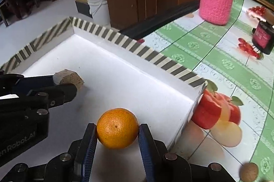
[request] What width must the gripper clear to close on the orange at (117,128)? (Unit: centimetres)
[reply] My estimate is 3.1 cm.
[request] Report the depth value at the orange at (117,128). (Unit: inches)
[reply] I'd estimate 4.2 in.
